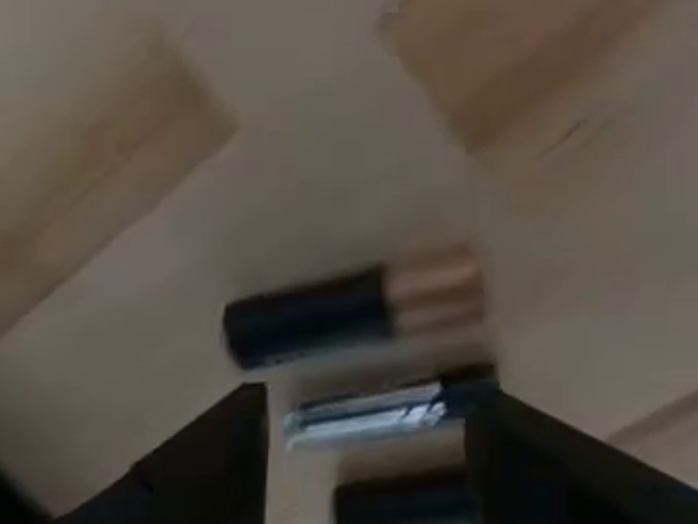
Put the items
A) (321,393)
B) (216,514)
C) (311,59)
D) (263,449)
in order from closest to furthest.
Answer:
(216,514), (263,449), (311,59), (321,393)

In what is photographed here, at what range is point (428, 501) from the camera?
0.463 ft

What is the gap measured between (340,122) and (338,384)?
5.3cm

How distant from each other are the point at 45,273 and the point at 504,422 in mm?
96

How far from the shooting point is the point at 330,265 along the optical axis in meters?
0.130

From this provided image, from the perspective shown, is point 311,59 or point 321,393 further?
point 321,393

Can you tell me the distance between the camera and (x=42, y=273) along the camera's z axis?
5.34 inches

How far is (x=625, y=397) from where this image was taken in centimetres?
13.6

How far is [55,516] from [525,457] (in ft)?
0.415

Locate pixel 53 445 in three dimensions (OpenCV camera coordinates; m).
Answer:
(-0.069, 0.043, 0.152)

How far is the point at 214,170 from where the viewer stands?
12.5cm

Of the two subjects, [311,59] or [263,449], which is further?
[311,59]

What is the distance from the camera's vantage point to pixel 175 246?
0.131m

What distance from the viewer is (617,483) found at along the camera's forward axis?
7.2cm

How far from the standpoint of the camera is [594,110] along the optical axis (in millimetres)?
117

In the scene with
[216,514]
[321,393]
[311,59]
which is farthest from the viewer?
[321,393]

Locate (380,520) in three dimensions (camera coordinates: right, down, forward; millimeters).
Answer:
(7, 55, 142)

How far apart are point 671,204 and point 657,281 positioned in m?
0.015

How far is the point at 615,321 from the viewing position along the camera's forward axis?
0.130m

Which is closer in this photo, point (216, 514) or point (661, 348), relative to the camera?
point (216, 514)

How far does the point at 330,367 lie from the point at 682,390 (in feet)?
0.224

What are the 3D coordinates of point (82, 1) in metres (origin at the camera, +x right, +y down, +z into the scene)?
(-0.046, -0.045, 0.116)
